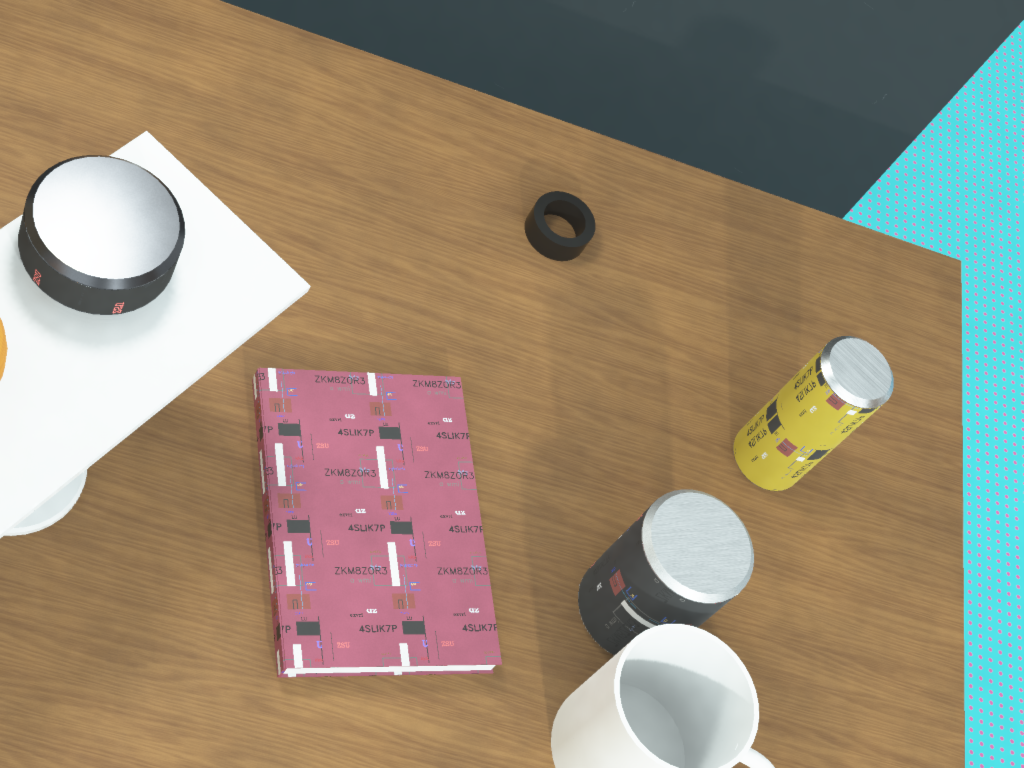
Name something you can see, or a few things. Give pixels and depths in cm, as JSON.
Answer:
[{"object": "can", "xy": [666, 569], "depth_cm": 105.9}]

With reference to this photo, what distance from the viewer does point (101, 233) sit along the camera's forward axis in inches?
37.40

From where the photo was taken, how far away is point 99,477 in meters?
1.081

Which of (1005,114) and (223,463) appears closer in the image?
(223,463)

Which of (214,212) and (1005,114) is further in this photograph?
(1005,114)

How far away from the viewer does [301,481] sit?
1.108 metres

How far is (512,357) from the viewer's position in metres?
1.229

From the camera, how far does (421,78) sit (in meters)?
1.320

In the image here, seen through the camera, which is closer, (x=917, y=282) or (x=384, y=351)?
(x=384, y=351)

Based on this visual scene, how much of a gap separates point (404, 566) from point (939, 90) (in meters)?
0.727

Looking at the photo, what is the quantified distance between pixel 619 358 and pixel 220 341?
0.363m

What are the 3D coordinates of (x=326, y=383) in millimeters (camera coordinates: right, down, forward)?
(-118, 0, 1148)

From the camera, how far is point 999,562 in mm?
2187

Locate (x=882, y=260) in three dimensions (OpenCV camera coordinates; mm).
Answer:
(288, -96, 1397)

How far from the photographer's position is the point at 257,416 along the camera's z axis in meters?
1.132

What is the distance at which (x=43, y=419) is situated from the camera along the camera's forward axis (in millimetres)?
926

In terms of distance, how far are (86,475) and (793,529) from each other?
48.2cm

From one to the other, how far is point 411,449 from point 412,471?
0.016 meters
